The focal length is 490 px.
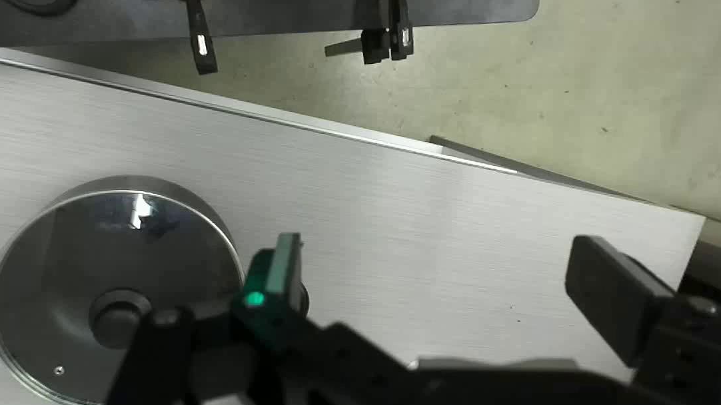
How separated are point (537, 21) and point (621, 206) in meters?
1.01

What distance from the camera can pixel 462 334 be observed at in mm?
770

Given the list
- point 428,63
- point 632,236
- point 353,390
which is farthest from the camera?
point 428,63

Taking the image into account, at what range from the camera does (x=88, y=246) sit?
0.47 m

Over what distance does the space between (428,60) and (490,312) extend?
3.201 feet

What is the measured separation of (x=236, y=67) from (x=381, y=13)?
0.94 m

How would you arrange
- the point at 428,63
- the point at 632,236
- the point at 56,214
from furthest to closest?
the point at 428,63
the point at 632,236
the point at 56,214

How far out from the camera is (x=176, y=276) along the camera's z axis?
495 mm

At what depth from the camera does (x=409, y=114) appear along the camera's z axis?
1559 millimetres

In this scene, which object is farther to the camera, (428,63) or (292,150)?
(428,63)

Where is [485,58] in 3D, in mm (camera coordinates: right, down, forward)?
(399, -463, 1582)

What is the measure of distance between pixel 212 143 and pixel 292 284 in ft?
1.63

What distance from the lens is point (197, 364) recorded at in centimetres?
10.4

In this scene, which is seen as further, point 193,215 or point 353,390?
point 193,215

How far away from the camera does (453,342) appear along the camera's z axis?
769 mm

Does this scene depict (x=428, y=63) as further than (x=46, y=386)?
Yes

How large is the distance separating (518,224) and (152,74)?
1.03 metres

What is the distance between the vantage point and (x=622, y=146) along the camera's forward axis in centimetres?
181.7

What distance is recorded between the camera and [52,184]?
0.55 m

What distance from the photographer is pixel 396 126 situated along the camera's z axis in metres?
1.56

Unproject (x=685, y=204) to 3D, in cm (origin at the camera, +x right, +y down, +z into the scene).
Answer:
(126.9, 0.6, 196.9)

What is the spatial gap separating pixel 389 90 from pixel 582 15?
0.70 metres

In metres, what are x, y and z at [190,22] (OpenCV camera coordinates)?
(-0.161, -0.171, 0.457)
